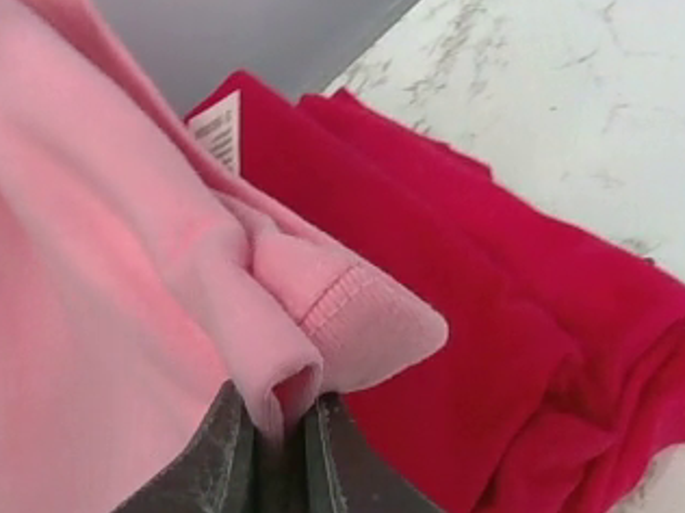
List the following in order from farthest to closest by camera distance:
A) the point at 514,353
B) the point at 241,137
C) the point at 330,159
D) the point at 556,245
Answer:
the point at 241,137 > the point at 330,159 > the point at 556,245 > the point at 514,353

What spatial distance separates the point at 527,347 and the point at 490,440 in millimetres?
35

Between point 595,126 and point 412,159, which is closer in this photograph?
point 412,159

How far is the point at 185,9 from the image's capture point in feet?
1.481

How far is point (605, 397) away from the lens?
295 millimetres

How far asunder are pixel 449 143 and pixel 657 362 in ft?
0.552

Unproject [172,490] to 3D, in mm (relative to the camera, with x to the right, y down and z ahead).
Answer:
(-19, 27, 94)

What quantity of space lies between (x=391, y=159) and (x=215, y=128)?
0.080 m

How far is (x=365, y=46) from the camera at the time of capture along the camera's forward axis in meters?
0.516

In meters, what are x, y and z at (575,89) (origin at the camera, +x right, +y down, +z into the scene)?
(0.115, -0.082, 0.428)

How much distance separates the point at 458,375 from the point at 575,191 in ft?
0.461

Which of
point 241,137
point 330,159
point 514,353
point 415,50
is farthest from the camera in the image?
point 415,50

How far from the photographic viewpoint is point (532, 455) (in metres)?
0.277

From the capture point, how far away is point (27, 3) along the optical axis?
238 millimetres

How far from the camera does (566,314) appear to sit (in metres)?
0.305

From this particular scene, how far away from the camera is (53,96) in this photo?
0.201 meters

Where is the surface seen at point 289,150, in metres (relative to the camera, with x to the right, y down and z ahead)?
(-0.024, -0.047, 0.376)

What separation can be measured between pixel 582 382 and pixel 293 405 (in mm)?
190

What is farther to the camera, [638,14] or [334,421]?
[638,14]

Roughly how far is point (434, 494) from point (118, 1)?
29.0 cm

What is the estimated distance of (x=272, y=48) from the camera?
50.8cm

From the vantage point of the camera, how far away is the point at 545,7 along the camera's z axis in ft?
1.528
